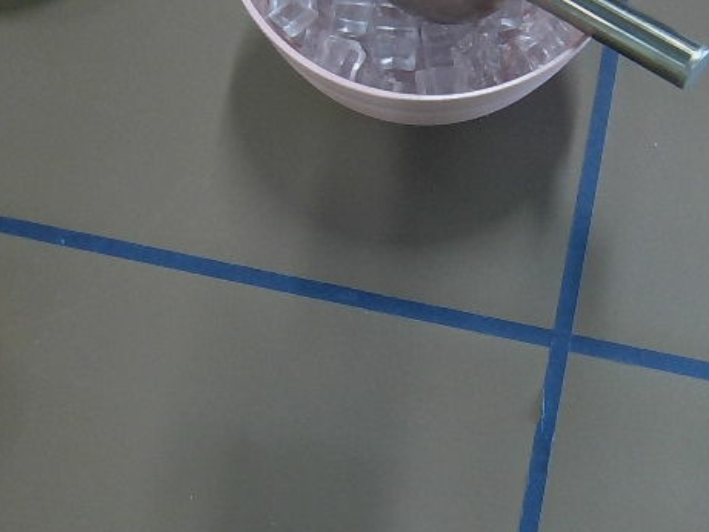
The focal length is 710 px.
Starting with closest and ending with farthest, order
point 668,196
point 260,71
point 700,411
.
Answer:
point 700,411 → point 668,196 → point 260,71

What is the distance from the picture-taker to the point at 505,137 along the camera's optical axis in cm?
41.4

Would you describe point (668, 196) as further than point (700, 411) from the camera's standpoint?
Yes

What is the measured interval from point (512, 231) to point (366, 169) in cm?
9.1

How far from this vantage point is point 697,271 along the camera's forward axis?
38.9cm

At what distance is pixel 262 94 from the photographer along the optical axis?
430 millimetres

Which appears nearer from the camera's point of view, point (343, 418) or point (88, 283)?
point (343, 418)

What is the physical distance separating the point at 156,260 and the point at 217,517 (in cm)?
14.6

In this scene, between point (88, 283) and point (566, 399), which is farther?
point (88, 283)

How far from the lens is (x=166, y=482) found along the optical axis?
0.383 m

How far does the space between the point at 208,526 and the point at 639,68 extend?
1.172 feet

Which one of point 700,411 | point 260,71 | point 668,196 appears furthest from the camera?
point 260,71

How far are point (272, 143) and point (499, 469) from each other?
0.737 feet

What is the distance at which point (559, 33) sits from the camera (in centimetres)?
36.1

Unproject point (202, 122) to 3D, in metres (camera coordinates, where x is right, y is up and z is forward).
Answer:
(-0.090, 0.085, 0.428)

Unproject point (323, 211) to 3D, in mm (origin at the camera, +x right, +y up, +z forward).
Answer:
(-18, 31, 411)

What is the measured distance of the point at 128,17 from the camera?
1.467 ft

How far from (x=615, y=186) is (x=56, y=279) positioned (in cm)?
32.4

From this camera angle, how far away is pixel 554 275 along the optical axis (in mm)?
394

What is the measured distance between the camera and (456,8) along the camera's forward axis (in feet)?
1.112

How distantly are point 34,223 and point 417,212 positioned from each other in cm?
22.1

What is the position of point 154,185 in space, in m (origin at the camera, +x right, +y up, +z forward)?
(-0.116, 0.047, 0.421)

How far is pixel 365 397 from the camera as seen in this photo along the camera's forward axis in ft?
1.267
